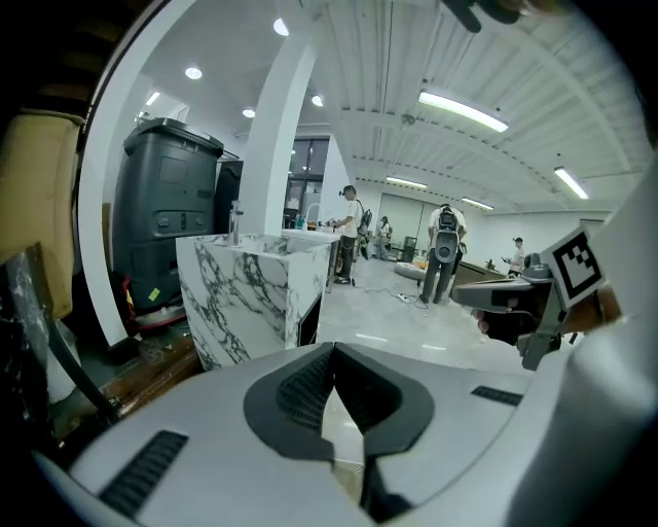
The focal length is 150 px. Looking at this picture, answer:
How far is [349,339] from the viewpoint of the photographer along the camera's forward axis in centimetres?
126.1

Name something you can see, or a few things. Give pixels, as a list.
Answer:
- dark grey bin (166,216)

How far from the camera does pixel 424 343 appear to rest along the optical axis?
4.195ft

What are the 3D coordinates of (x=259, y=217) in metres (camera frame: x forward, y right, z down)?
(0.896, -0.447, -0.290)

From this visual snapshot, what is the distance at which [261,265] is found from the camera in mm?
336

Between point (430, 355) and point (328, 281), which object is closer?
point (430, 355)

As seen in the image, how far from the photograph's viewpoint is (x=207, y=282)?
391mm

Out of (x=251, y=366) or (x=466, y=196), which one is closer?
(x=251, y=366)

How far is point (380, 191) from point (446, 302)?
4.01 metres

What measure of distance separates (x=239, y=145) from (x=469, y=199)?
8963 millimetres

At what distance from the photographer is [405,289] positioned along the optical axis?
2.79m

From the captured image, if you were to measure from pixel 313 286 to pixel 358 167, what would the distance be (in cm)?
489.8

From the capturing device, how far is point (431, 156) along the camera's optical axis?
9.092 ft

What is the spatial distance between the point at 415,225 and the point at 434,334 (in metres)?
4.28

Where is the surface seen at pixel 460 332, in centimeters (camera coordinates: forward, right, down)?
(144.5, 151.8, 81.3)

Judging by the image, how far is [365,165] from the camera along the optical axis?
13.296ft

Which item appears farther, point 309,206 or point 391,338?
point 309,206

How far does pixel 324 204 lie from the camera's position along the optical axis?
235.68 inches
